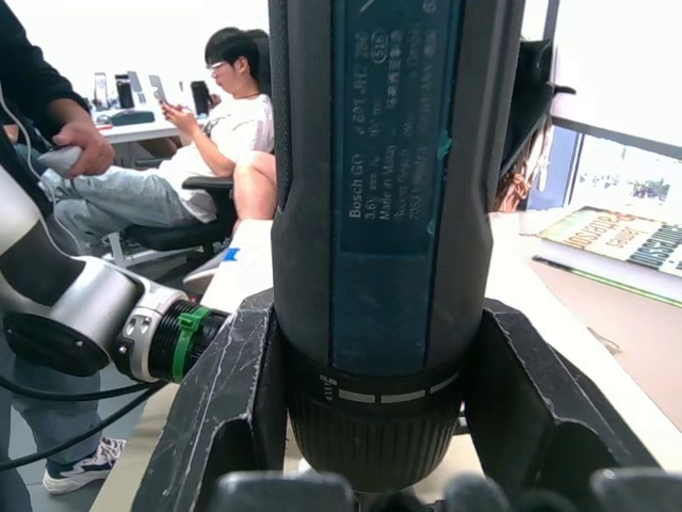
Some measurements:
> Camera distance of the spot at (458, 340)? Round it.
Looks like 3 inches.
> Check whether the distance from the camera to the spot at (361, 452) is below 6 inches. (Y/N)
Y
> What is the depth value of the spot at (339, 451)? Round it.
Somewhere near 3 inches.
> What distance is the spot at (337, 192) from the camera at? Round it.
2 inches.
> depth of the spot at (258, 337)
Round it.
Maybe 3 inches.
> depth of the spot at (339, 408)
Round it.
It's about 3 inches away.
